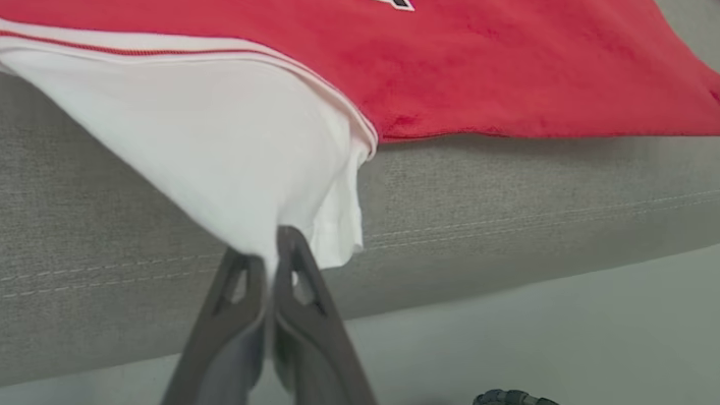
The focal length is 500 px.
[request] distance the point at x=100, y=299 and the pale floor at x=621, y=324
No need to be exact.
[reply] 33 in
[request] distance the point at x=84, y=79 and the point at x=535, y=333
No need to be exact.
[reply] 29 in
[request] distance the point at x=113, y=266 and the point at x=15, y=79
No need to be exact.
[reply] 3 in
